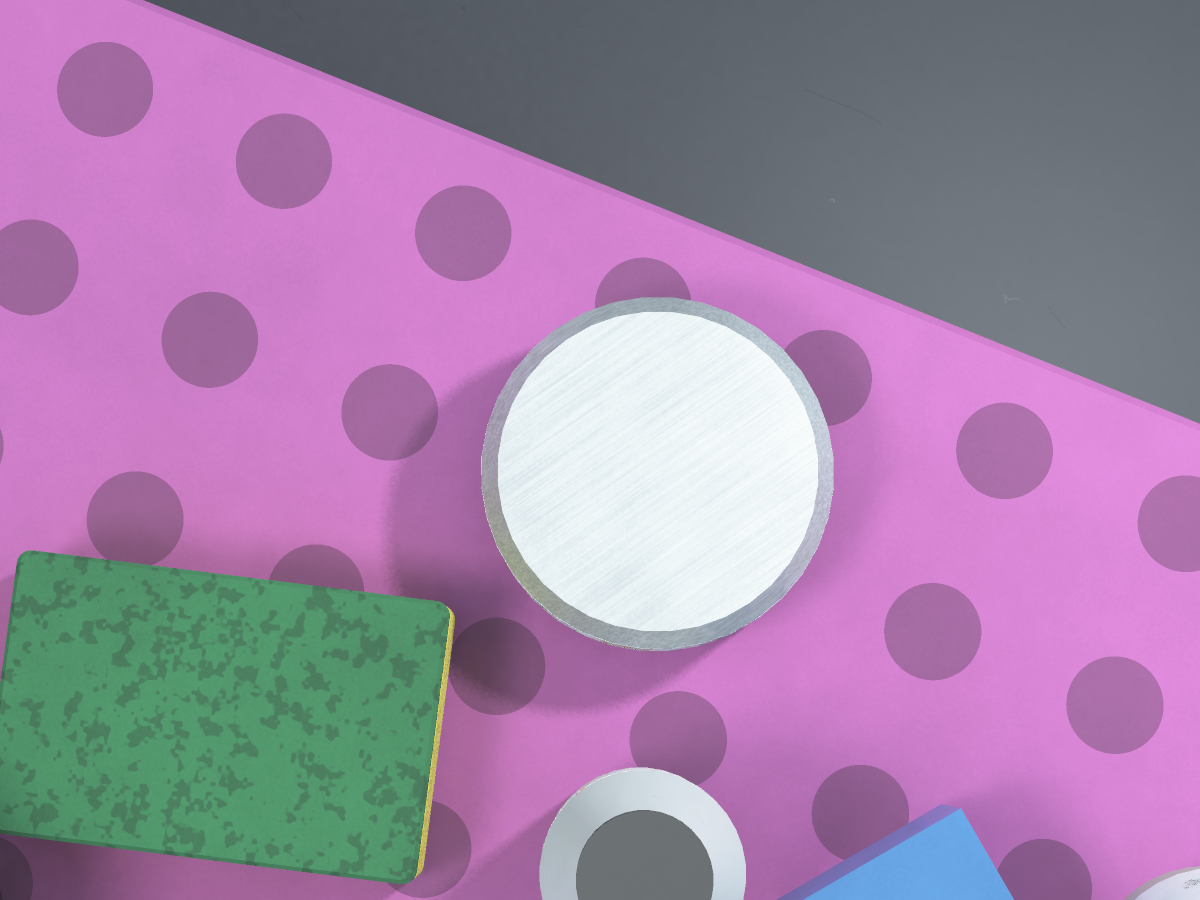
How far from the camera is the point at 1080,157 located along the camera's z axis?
5.606ft

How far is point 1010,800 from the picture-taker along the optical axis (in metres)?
0.897

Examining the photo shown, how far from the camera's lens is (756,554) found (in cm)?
86.7

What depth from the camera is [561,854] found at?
811mm

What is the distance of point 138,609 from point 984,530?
210 millimetres

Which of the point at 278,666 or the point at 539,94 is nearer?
the point at 278,666

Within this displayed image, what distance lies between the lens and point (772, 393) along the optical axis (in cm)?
87.0

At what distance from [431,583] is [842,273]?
32.54 inches

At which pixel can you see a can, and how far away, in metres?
(657, 473), 0.868 metres

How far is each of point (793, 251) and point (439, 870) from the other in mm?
843

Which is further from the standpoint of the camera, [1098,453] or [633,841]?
[1098,453]

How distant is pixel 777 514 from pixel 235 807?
14.7 centimetres

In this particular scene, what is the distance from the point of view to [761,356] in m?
0.871

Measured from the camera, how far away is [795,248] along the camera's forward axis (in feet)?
5.595

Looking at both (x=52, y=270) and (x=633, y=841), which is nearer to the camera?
(x=633, y=841)

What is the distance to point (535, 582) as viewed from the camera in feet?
2.846

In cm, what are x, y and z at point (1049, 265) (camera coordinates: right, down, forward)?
(21.2, -8.7, 170.5)

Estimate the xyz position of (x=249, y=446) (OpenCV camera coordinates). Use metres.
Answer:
(-0.087, -0.001, 0.904)
